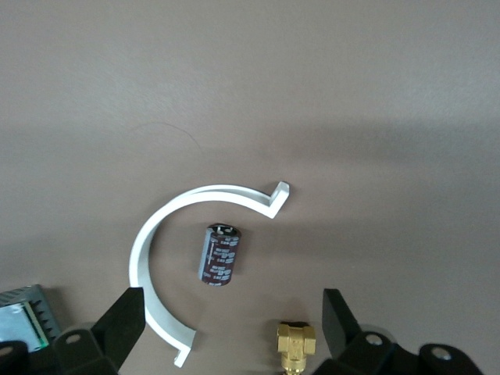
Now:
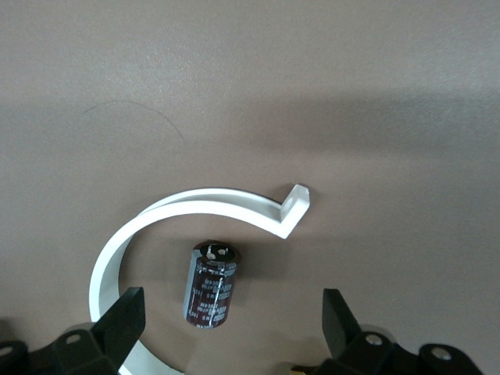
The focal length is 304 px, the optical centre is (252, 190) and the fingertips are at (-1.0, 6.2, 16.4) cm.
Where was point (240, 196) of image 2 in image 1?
[240, 190]
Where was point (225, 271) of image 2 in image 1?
[230, 242]
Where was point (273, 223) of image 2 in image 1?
[263, 207]
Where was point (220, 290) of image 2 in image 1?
[226, 256]
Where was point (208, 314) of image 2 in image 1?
[218, 274]
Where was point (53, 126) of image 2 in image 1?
[107, 140]
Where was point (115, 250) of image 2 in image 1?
[149, 231]
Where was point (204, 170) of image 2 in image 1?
[215, 172]
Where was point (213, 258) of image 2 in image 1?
[222, 234]
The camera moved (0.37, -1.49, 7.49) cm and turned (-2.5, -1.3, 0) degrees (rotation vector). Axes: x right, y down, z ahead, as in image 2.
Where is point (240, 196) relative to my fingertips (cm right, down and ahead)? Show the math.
In image 1: (240, 190)
Lens distortion: small
With the camera's turn undone = (240, 190) rotated by (2.5, 1.3, 0) degrees = (247, 177)
Shift in y = 177 − 196 = -19 px
Pixels from centre = 177 − 190 = -13 px
Depth = (focal length × move down − pixels from centre × move ahead) / shift = (304 × (-1.49) − (-13) × 7.49) / (-19) = (-452.96 − (-97.37)) / (-19) = -355.59 / (-19) = 18.7 cm
Right of the camera = (x − centre x) × depth / focal length = (240 − 252) × 18.7 / 304 = -0.7 cm
Down from the camera = (y − centre y) × depth / focal length = (196 − 190) × 18.7 / 304 = 0.4 cm
Offset = (right, down, depth) − fingertips = (-0.7, 0.4, 18.7) − (-1.0, 6.2, 16.4) = (0.3, -5.8, 2.3) cm
Would closing now pinch that exact spot? no
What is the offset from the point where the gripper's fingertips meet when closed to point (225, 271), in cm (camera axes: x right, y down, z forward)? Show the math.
In image 1: (230, 242)
Lens distortion: small
With the camera's turn undone = (230, 242) rotated by (2.5, 1.3, 0) degrees = (237, 228)
Shift in y = 228 − 271 = -43 px
Pixels from centre = 228 − 190 = 38 px
Depth = (focal length × move down − pixels from centre × move ahead) / shift = (304 × (-1.49) − 38 × 7.49) / (-43) = (-452.96 − 284.62) / (-43) = -737.58 / (-43) = 17.2 cm
Right of the camera = (x − centre x) × depth / focal length = (225 − 252) × 17.2 / 304 = -1.5 cm
Down from the camera = (y − centre y) × depth / focal length = (271 − 190) × 17.2 / 304 = 4.6 cm
Offset = (right, down, depth) − fingertips = (-1.5, 4.6, 17.2) − (-1.0, 6.2, 16.4) = (-0.5, -1.6, 0.8) cm
Would closing now pinch that exact spot? maybe
